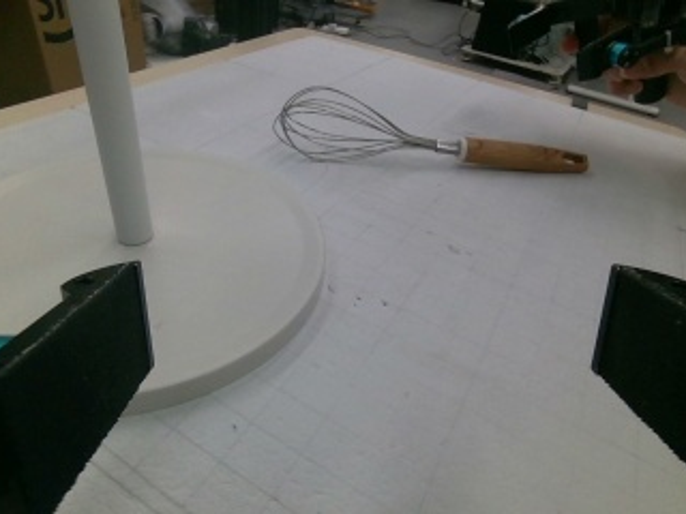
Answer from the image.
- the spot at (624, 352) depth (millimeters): 90
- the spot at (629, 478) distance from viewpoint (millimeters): 194
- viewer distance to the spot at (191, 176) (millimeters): 307
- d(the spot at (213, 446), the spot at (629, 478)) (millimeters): 169
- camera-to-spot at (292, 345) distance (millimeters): 220
